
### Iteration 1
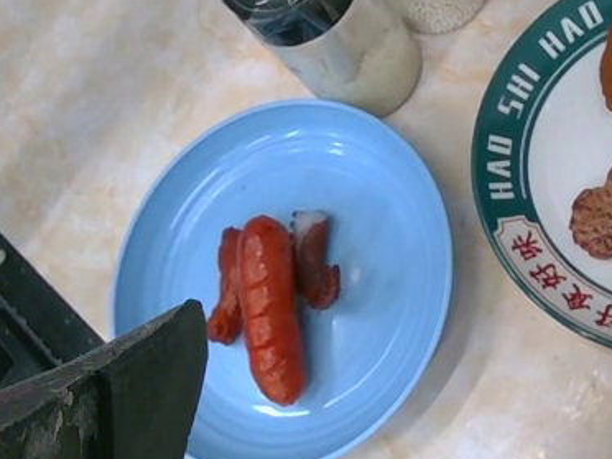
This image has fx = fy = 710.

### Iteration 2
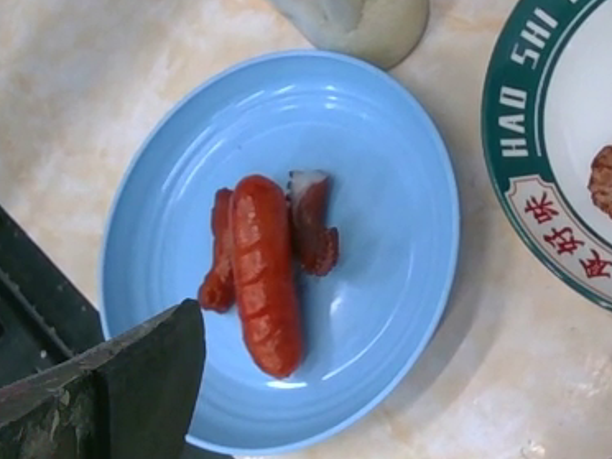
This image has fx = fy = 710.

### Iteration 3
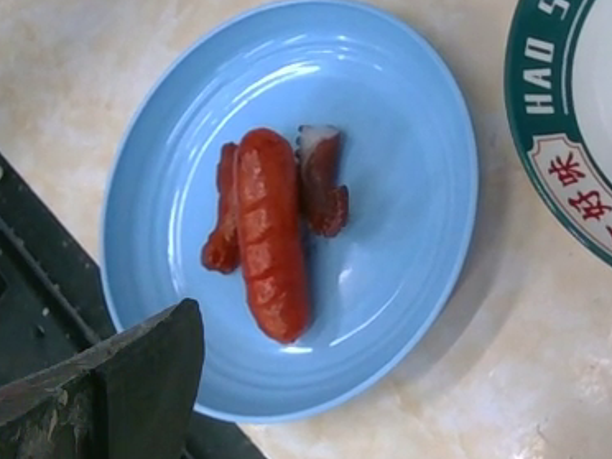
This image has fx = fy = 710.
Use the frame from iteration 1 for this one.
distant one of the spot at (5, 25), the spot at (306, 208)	the spot at (5, 25)
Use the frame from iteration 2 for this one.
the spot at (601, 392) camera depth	28 cm

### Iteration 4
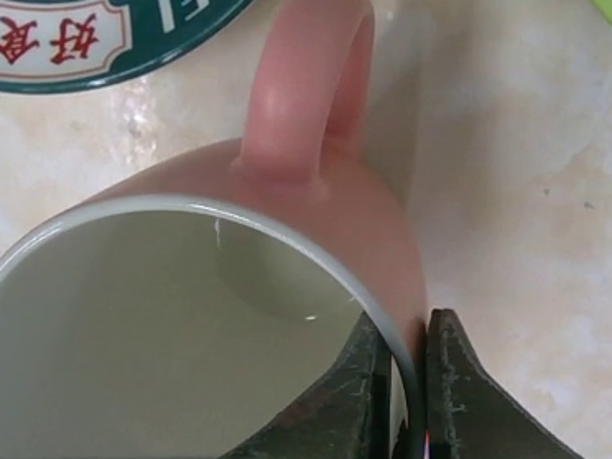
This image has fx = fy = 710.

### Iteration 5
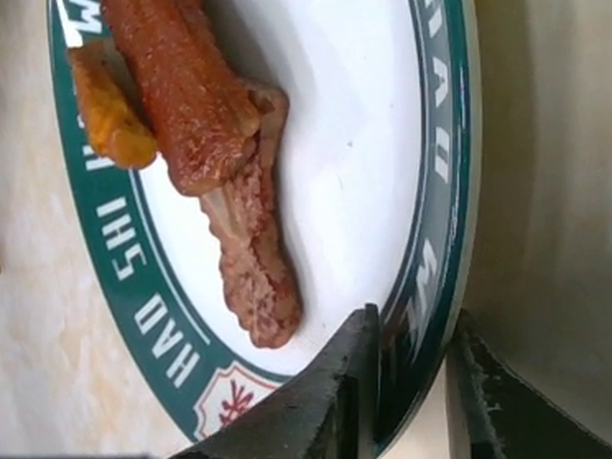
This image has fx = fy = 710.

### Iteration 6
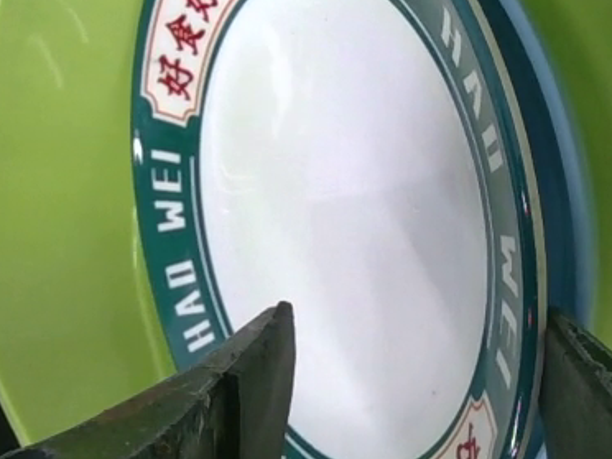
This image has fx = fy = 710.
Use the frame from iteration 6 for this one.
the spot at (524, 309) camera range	13 cm
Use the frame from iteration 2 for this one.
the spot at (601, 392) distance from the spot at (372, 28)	20 cm
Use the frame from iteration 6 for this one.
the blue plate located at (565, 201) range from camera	14 cm
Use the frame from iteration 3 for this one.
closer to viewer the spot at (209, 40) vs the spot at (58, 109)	the spot at (209, 40)
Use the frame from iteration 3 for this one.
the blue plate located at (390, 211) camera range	32 cm
